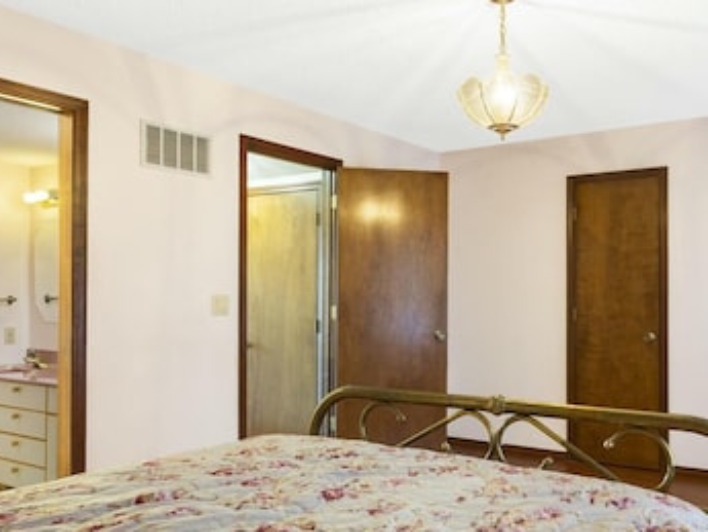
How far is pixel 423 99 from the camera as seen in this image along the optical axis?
409cm

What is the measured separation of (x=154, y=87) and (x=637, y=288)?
3273 mm

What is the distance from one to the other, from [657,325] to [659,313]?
0.09 m

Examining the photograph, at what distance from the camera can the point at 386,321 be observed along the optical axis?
15.0ft

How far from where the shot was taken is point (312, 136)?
439cm

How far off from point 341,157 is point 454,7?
6.27 feet

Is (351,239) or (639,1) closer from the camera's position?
(639,1)

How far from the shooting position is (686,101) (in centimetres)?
393

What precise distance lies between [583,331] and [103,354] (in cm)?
317

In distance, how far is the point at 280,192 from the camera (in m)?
5.17

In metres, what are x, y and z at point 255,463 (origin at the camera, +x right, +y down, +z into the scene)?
(-0.27, 0.55, 1.87)

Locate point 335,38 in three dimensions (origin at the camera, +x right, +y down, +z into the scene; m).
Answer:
(-0.07, -1.06, 3.19)

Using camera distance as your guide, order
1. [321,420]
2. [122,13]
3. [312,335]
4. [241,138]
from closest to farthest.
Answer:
[321,420] → [122,13] → [241,138] → [312,335]

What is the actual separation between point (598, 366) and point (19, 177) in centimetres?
447

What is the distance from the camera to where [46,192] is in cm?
514

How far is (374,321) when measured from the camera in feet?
14.9

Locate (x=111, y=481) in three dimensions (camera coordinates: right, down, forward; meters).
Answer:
(-0.60, 0.55, 1.75)

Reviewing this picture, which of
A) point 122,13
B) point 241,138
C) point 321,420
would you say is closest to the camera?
point 321,420

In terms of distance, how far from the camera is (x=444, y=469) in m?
1.76

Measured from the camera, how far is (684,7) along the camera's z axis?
266 centimetres

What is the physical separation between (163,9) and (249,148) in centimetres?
113

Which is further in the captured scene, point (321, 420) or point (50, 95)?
point (50, 95)

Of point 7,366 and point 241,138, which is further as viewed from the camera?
point 7,366
